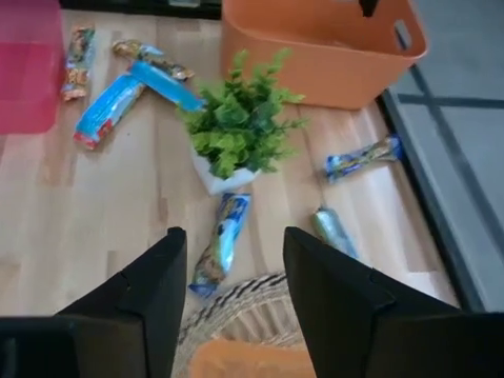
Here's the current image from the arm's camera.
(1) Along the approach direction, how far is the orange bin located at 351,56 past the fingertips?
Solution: 0.354 m.
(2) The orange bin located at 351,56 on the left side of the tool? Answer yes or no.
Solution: No.
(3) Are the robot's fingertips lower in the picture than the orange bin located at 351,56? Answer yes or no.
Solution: Yes.
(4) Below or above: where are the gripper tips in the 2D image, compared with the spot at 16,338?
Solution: Above.
